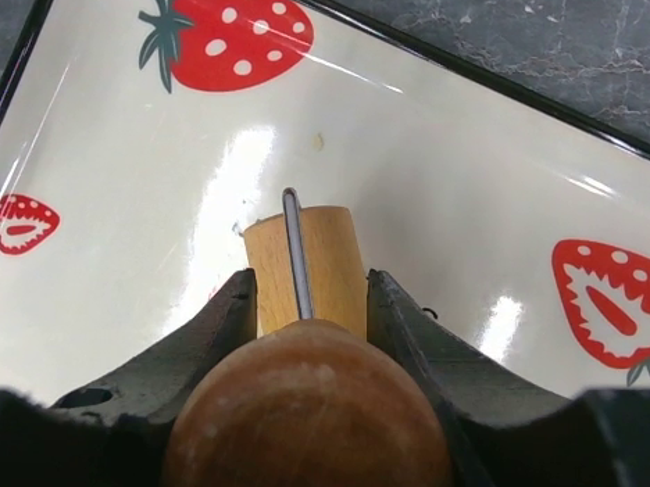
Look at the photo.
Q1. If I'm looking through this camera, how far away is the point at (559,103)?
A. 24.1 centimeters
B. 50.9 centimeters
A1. A. 24.1 centimeters

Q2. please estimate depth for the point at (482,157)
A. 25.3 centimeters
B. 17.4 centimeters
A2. A. 25.3 centimeters

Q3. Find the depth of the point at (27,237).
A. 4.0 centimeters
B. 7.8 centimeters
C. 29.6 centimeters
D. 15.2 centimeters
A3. C. 29.6 centimeters

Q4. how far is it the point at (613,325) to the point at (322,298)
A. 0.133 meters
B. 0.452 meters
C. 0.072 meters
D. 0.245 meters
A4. A. 0.133 meters

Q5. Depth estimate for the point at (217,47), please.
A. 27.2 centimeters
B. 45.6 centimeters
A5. A. 27.2 centimeters

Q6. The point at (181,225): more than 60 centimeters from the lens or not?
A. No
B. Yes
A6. A. No

